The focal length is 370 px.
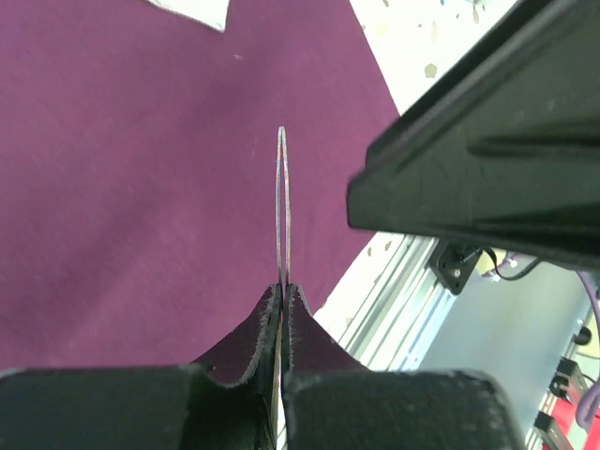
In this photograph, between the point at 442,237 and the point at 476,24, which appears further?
the point at 476,24

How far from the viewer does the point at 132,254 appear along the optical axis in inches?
8.14

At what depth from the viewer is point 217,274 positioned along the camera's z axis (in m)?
0.24

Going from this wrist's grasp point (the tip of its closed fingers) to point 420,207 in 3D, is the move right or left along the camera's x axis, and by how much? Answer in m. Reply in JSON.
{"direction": "right", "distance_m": 0.037}

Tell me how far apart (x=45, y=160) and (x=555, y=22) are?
0.20m

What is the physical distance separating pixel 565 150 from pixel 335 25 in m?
0.24

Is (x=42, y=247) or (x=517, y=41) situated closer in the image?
(x=517, y=41)

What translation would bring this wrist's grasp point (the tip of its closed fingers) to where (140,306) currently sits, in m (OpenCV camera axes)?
(-0.089, 0.021, 0.065)

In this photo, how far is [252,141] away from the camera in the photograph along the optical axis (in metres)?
0.24

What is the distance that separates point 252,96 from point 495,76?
18.7cm

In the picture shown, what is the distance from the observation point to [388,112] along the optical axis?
315mm

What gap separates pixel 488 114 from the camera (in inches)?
3.07

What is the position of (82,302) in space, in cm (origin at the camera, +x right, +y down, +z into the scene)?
(-12.0, 4.0, 19.5)

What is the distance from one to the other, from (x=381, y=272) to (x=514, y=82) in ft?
0.92

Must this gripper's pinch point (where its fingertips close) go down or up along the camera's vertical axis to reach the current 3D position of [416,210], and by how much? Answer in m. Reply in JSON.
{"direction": "up", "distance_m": 0.029}

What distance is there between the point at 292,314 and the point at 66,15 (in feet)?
0.59

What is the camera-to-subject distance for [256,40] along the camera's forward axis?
0.23 metres

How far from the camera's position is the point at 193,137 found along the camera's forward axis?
0.713ft

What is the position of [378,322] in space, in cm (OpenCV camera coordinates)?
(7.0, 9.1, 35.4)

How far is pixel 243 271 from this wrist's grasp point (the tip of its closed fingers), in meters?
0.11

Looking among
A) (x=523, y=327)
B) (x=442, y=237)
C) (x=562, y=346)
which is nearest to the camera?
(x=442, y=237)

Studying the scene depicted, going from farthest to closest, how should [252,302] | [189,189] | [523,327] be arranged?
[523,327] → [252,302] → [189,189]

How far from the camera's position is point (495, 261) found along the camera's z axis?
457 mm

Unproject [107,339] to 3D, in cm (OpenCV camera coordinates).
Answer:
(-11.2, 6.3, 20.5)

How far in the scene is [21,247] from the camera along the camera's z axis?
17.5 centimetres

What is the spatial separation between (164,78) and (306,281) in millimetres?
170

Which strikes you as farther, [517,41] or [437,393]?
[517,41]
